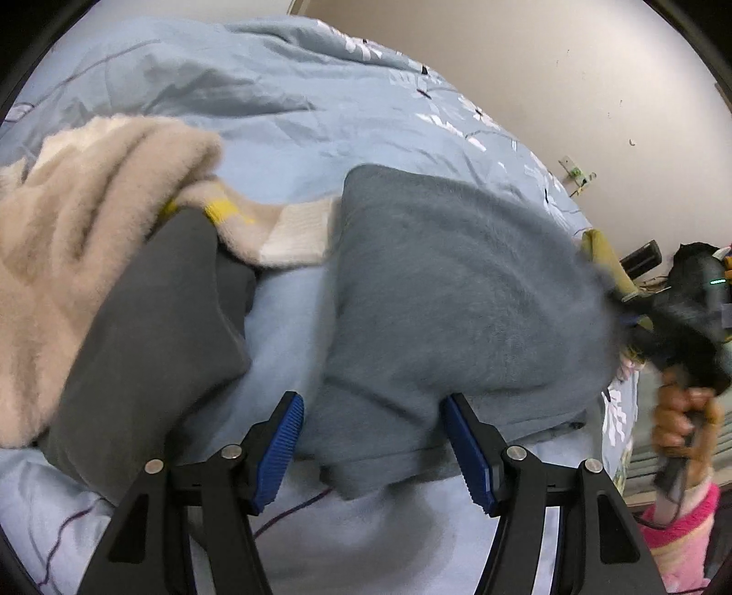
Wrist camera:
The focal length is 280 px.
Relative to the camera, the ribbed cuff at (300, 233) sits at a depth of 7.7 in.
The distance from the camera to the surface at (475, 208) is 6.3 in.
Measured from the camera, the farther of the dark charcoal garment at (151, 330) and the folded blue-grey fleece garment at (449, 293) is the folded blue-grey fleece garment.
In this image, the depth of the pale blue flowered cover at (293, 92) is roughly 11.2 in.
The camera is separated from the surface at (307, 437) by 4.2 in.
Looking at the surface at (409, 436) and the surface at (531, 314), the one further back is the surface at (531, 314).
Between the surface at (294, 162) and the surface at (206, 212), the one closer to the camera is the surface at (206, 212).
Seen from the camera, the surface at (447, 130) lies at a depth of 13.4 in.
